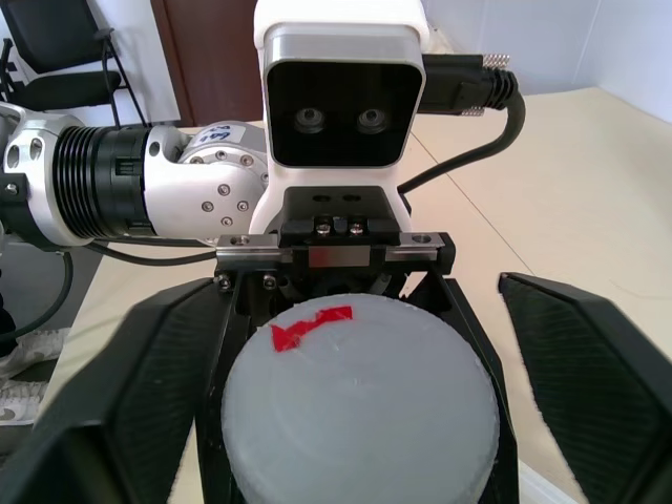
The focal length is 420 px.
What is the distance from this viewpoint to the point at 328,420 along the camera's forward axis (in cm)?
6.7

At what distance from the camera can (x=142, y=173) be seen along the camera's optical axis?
18.9 centimetres

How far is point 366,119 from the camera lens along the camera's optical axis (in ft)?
0.371

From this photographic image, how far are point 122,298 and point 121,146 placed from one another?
0.682 feet

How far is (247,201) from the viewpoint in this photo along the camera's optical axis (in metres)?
0.194

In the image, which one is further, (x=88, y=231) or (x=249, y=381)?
(x=88, y=231)

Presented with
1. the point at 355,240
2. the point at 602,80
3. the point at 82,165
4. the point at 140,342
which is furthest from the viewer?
the point at 602,80

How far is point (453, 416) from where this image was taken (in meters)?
0.073

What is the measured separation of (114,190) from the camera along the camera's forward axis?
0.190 m

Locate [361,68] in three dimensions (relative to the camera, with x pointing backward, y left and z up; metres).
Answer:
(-0.098, -0.007, 0.043)

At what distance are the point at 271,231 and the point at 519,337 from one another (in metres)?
0.092

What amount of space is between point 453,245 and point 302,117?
0.059 meters

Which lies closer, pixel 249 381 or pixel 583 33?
pixel 249 381

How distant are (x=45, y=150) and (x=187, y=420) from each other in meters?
0.166

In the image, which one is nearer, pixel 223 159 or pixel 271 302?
pixel 271 302

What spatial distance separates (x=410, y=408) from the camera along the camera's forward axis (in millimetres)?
71

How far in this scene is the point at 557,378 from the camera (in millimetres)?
76

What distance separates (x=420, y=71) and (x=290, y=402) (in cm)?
8.0

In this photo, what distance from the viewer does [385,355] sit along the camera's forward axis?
0.257 feet

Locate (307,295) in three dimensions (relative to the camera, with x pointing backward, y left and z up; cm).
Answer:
(-13.1, 0.8, -1.4)

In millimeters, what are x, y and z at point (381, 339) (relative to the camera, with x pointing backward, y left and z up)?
(-80, -10, -18)

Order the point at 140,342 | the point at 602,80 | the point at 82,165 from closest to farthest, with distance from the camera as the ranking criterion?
the point at 140,342, the point at 82,165, the point at 602,80

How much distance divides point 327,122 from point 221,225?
0.346 ft
